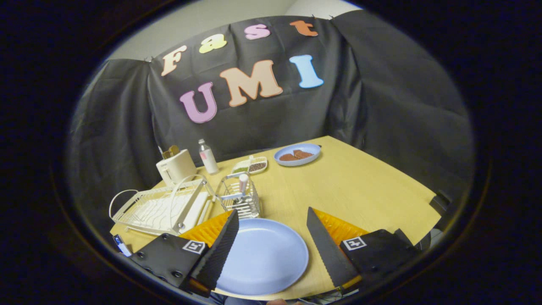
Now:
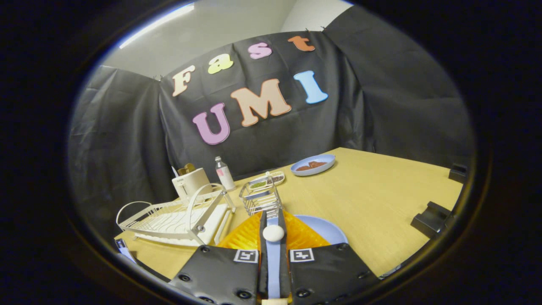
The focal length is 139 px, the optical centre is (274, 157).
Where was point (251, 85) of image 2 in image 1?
[243, 65]
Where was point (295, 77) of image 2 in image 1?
[291, 60]
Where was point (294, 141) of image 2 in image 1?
[282, 125]
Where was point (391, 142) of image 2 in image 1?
[382, 139]
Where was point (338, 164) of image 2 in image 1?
[322, 158]
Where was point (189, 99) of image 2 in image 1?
[177, 78]
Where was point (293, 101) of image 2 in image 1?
[285, 83]
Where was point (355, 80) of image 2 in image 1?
[355, 70]
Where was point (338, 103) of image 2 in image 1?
[334, 90]
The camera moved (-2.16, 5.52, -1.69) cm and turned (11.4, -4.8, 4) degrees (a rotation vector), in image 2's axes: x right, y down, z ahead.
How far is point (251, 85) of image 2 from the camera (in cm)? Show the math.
Match in image 1: (243, 65)
Lens distortion: too large to triangulate
Depth by eye ≈ 91.0 cm
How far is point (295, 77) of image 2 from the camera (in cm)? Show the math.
Match in image 1: (291, 60)
Lens distortion: too large to triangulate
Depth by eye ≈ 85.0 cm
